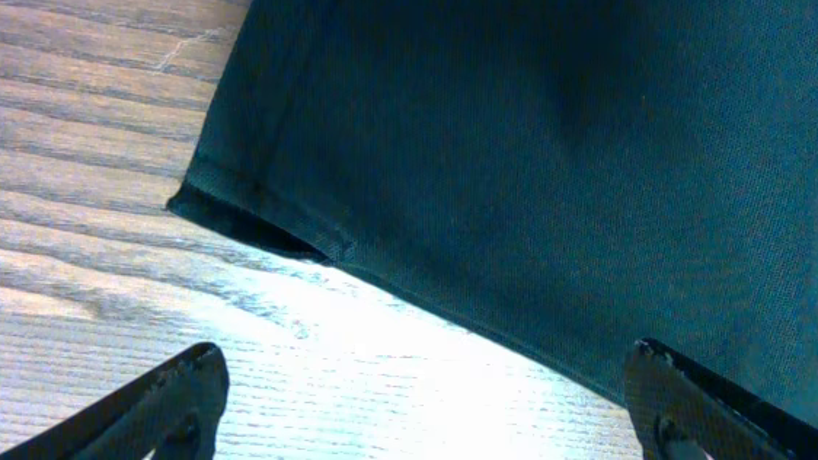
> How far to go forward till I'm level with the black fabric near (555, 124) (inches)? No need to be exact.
2 inches.
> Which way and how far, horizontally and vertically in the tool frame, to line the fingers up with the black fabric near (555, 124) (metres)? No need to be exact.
Right 0.04 metres, up 0.03 metres.
